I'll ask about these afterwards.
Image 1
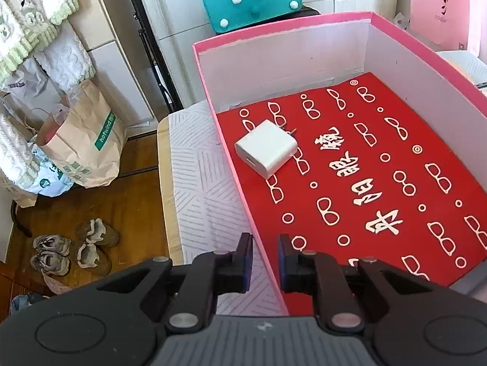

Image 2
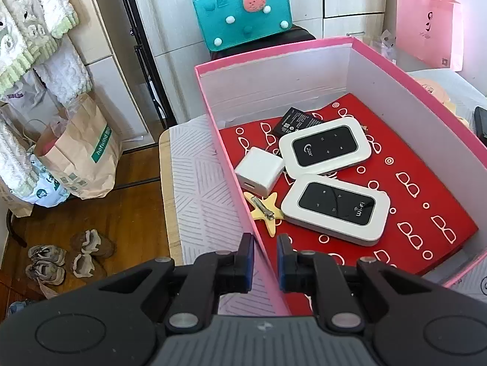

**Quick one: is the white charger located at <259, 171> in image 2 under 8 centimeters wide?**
Yes

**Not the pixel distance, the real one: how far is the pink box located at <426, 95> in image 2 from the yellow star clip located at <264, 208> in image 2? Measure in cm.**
19.8

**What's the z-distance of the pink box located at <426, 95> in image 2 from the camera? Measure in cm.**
23.3

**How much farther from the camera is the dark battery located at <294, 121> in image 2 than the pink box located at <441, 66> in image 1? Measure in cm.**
14.1

